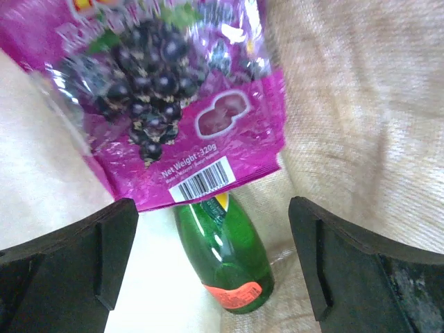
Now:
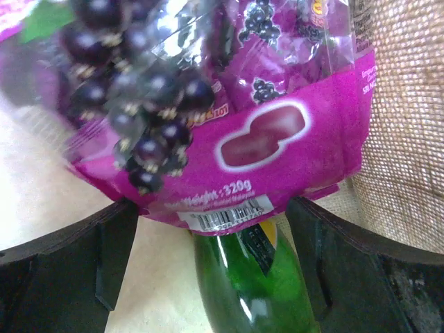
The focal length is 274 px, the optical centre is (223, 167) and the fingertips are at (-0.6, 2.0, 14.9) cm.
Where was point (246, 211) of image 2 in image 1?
[214, 178]
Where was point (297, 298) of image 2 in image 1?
[251, 247]
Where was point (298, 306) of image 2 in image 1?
[252, 252]
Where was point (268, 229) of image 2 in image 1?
[222, 199]
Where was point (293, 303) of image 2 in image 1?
[248, 250]
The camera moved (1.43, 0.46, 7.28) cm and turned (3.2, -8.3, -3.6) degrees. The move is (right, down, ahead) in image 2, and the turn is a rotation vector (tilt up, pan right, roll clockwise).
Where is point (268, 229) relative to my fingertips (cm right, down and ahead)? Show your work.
In image 1: (222, 199)
Lens distortion: too large to triangulate
Depth by eye: about 16.1 cm
Right of the camera = (x - centre x) * depth / focal length = (268 - 223) * 16.1 / 274 = 2.6 cm
Down from the camera = (y - centre y) * depth / focal length = (229 - 167) * 16.1 / 274 = 3.6 cm
From the fingertips = (right, down, depth) - fingertips = (2.6, 3.6, 16.1) - (-0.6, 2.0, 14.9) = (3.2, 1.6, 1.2) cm
Would the fingertips close on that exact spot? no
